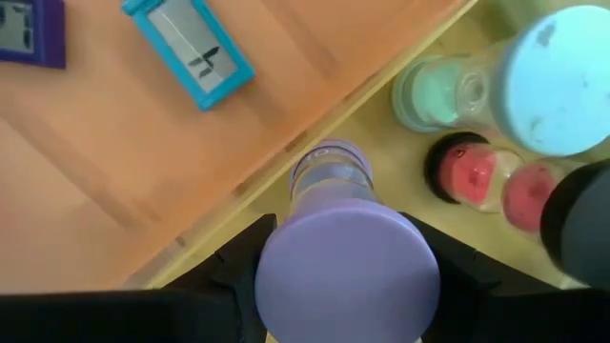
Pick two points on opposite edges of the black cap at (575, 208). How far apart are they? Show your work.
True size ~ 3.6 cm
Endpoints: (575, 170), (575, 277)
Size in pixels = 277 - 170 = 107 px
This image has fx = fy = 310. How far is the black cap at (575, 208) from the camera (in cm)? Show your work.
Depth = focal length * true size / size in pixels = 310 * 3.6 / 107 = 10.4 cm
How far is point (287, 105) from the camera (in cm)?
18.1
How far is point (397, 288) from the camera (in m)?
0.070
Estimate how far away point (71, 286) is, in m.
0.193
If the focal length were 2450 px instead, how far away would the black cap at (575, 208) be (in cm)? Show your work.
Depth = focal length * true size / size in pixels = 2450 * 3.6 / 107 = 82.4 cm
